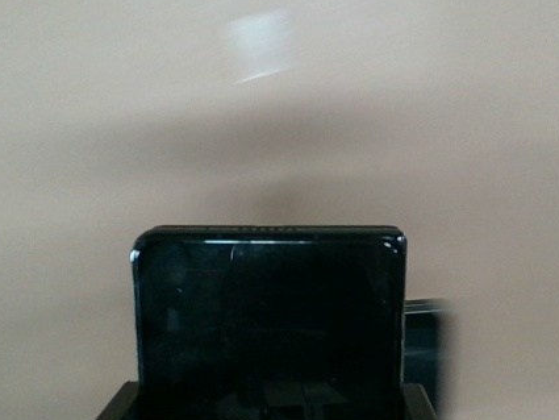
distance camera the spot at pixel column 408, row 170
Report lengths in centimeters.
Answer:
28.0
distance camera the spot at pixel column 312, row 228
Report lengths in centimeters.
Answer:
13.4
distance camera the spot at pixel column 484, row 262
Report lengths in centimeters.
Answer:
29.6
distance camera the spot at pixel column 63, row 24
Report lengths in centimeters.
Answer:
25.6
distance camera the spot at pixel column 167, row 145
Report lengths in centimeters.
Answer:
27.4
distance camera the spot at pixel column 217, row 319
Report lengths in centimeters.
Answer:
13.6
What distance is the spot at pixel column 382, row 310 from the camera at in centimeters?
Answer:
13.1
